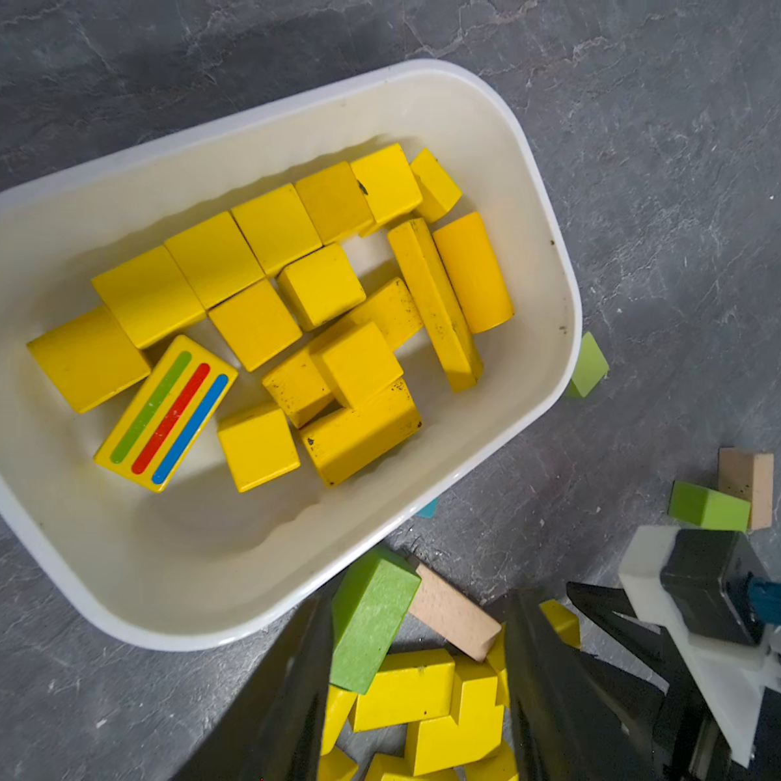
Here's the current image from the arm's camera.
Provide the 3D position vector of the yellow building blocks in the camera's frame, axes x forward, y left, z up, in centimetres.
[20.5, 4.4, 3.8]

